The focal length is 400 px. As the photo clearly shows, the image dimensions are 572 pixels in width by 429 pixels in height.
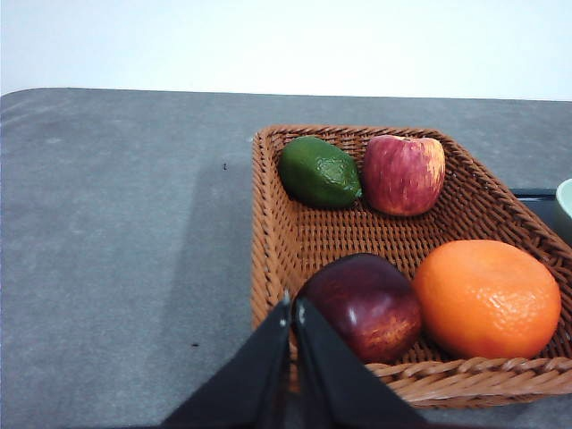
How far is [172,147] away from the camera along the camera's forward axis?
1.656ft

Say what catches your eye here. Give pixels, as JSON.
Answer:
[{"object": "basket", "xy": [295, 234]}]

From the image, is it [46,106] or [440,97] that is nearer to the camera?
[46,106]

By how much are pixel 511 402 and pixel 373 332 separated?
0.316ft

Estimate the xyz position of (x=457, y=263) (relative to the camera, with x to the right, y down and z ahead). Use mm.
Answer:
(89, 28, 228)

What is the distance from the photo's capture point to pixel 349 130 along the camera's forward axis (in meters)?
0.41

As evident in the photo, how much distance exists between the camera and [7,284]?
0.957 ft

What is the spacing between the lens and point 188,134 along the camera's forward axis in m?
0.54

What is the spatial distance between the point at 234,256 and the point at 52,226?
164mm

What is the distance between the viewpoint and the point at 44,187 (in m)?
0.41

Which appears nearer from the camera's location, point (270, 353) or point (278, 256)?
point (270, 353)

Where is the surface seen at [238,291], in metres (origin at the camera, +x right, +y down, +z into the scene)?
(-0.044, 0.057, 0.298)

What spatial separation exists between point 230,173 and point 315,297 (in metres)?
0.27

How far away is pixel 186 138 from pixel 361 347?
1.350 ft

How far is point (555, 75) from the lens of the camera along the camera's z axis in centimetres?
72.6

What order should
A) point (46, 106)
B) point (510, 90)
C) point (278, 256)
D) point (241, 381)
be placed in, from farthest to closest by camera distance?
point (510, 90)
point (46, 106)
point (278, 256)
point (241, 381)

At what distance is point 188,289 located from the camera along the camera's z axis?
297mm

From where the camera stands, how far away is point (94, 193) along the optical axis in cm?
40.2
